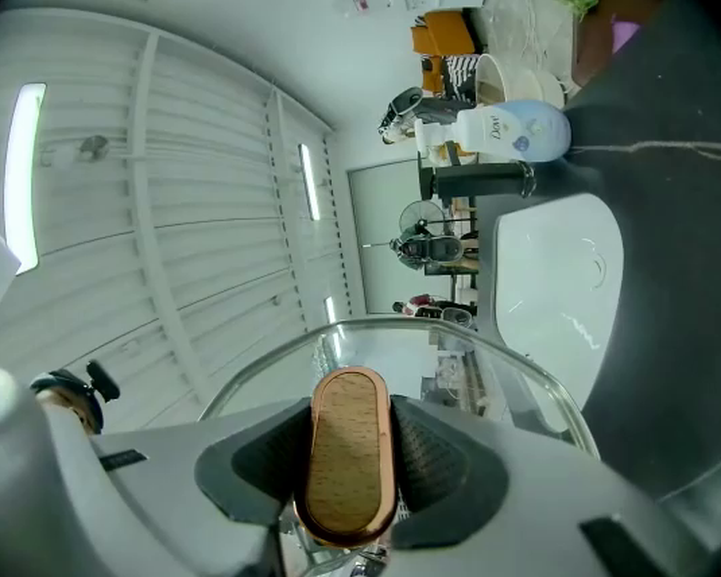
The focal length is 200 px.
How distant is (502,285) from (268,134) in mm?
3475

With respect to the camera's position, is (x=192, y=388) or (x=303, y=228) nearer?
(x=192, y=388)

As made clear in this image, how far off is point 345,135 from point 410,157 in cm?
147.4

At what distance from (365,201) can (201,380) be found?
14.015 feet

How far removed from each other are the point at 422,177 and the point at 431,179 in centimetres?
1.8

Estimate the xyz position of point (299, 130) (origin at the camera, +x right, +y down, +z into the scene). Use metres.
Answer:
(-1.088, -2.932, 3.149)

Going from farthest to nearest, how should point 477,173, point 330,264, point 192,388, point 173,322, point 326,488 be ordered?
point 330,264
point 192,388
point 173,322
point 477,173
point 326,488

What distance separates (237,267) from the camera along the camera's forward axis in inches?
82.79

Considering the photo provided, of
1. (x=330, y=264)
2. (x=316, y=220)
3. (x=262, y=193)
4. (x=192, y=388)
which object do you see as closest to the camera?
(x=192, y=388)

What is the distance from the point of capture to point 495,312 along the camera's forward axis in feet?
1.719

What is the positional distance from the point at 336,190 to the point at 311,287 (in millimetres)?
2437

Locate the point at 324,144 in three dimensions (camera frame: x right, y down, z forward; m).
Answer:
(-0.790, -3.223, 4.011)

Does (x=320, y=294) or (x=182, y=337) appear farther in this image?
(x=320, y=294)

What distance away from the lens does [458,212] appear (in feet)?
11.127

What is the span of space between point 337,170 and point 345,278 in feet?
8.120

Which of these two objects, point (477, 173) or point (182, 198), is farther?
point (182, 198)

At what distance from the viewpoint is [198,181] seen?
1.602m

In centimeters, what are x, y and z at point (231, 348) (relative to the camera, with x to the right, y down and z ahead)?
(-142.0, 64.7, 193.9)

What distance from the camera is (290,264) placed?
9.810ft

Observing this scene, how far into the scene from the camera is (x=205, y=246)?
1722mm

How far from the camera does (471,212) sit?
3.268 m

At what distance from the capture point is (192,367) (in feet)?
4.376

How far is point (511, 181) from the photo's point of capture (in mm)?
264
